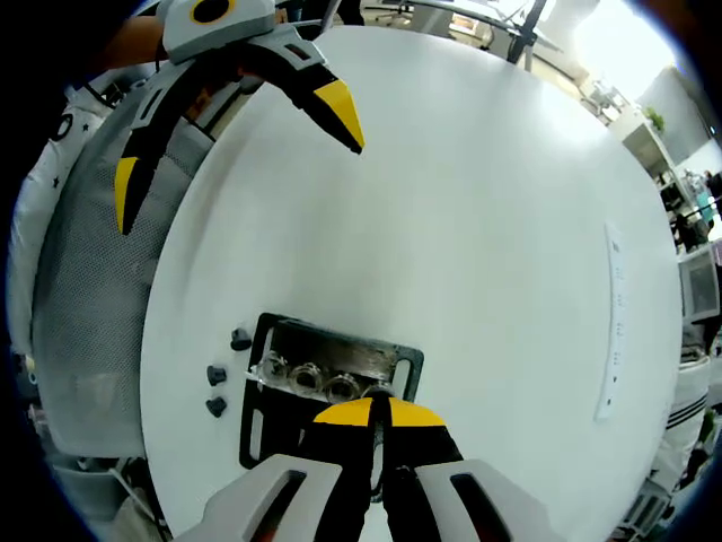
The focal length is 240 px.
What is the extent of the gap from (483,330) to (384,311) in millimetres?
91

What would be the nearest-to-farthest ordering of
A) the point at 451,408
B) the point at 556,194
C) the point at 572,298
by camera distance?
1. the point at 451,408
2. the point at 572,298
3. the point at 556,194

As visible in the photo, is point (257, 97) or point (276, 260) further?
point (257, 97)

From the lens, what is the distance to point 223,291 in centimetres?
18.8

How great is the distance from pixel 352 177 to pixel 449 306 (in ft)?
0.493

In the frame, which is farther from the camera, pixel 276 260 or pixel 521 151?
pixel 521 151

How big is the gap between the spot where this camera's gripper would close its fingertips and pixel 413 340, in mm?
73

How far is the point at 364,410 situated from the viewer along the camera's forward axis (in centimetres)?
9.1

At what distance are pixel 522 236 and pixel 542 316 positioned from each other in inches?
3.40

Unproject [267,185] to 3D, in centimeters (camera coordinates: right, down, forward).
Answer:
(-10.6, -10.2, 21.0)

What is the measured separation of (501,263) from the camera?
0.207 metres

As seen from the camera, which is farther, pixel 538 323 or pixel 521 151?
pixel 521 151

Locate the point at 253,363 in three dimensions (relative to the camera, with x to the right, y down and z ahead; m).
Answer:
(-0.099, 0.064, 0.175)

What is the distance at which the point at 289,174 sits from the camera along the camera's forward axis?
21.3 cm

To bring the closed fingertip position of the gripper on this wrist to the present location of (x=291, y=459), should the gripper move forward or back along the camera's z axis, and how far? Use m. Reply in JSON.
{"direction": "back", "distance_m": 0.070}

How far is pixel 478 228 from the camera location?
0.212 meters

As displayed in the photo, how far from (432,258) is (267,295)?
5.74 inches

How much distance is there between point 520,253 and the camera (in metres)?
0.211

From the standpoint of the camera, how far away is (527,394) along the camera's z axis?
18.5 centimetres

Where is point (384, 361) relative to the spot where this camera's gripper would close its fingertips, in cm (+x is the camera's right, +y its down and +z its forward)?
(0.3, -1.5, 1.7)

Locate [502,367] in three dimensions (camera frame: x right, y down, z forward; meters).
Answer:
(0.120, 0.075, 0.189)

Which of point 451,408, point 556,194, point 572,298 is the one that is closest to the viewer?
point 451,408

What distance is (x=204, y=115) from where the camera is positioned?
97.0 centimetres

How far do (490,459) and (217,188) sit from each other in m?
0.404

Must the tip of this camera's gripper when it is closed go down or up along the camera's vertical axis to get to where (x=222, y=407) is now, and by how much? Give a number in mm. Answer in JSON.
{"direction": "down", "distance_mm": 46}

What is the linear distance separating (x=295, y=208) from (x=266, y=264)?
0.059m

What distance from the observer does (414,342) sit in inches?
7.47
